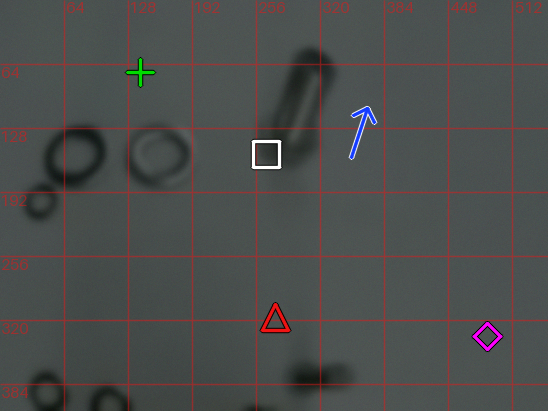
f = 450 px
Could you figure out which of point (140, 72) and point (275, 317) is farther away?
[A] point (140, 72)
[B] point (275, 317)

[A]

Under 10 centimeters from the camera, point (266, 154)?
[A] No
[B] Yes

[A]

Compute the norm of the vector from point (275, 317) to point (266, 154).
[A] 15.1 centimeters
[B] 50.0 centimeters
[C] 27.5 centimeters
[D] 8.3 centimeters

[D]

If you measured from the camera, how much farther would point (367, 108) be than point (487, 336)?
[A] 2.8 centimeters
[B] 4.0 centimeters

[B]

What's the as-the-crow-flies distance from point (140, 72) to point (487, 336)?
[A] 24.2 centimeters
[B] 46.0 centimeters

[A]

